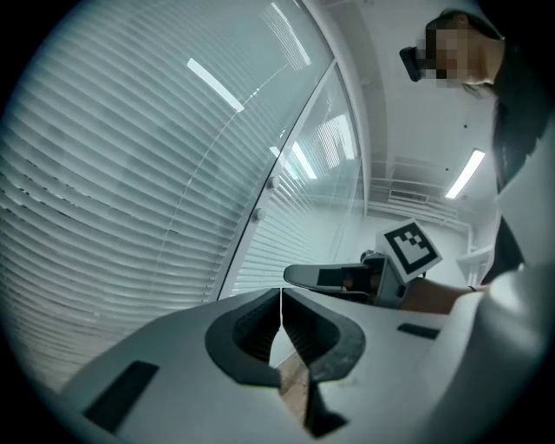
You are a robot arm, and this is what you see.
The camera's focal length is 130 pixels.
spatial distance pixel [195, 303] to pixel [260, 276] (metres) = 0.22
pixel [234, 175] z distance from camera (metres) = 0.31
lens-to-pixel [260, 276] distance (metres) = 0.43
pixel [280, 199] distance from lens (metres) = 0.44
